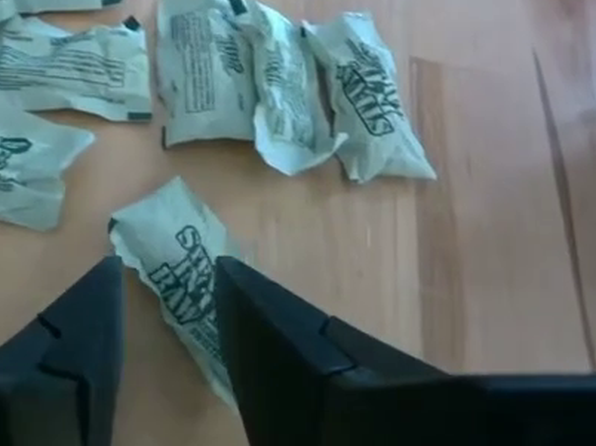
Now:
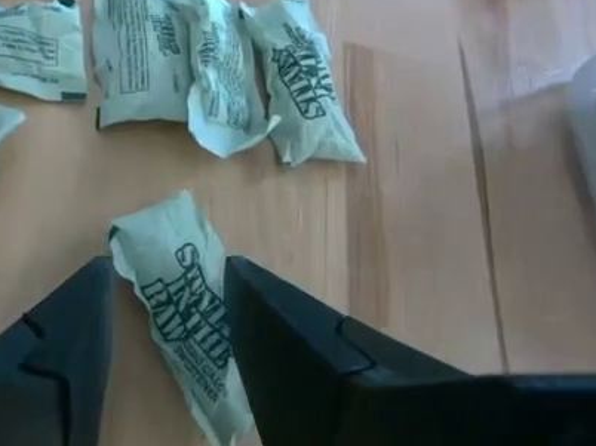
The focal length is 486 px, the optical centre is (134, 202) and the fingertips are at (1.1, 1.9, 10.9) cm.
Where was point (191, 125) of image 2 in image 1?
[258, 143]
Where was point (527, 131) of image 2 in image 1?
out of view
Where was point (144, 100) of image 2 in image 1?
[210, 119]
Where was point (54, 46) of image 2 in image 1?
[120, 69]
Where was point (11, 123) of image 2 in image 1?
[82, 143]
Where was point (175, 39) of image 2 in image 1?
[239, 58]
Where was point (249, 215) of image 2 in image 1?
[317, 233]
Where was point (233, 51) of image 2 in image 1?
[297, 69]
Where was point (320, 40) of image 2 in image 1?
[385, 56]
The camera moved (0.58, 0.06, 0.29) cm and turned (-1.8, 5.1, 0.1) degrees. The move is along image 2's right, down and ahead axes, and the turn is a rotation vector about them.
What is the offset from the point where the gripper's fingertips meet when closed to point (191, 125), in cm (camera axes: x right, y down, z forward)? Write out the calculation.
Match in image 1: (258, 143)
Lens distortion: small
Corrected for the turn = (258, 143) rotated by (1.8, -5.1, -0.1) degrees = (213, 128)
Disparity in x = 213 - 191 = 22 px
Pixels from centre = 213 - 134 = 79 px
Depth = (focal length · move right - pixels from centre · move ahead) / disparity = (486 · 0.58 - 79 · 0.29) / 22 = (281.88 - 22.91) / 22 = 258.97 / 22 = 11.8 cm
Right of the camera = (x - centre x) · depth / focal length = (191 - 134) · 11.8 / 486 = 1.4 cm
Down from the camera = (y - centre y) · depth / focal length = (125 - 202) · 11.8 / 486 = -1.9 cm
Offset = (right, down, depth) - fingertips = (1.4, -1.9, 11.8) - (1.1, 1.9, 10.9) = (0.3, -3.8, 0.9) cm
Between the fingers? no
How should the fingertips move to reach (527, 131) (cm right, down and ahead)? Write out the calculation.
Match in image 1: out of view, so can't triangulate
Estimated depth ≈ 15.5 cm
Right of the camera ≈ 12.7 cm
Down from the camera ≈ -2.3 cm
Offset = (right, down, depth) - fingertips = (12.7, -2.3, 15.5) - (1.1, 1.9, 10.9) = (11.6, -4.2, 4.6) cm
Between the fingers? no
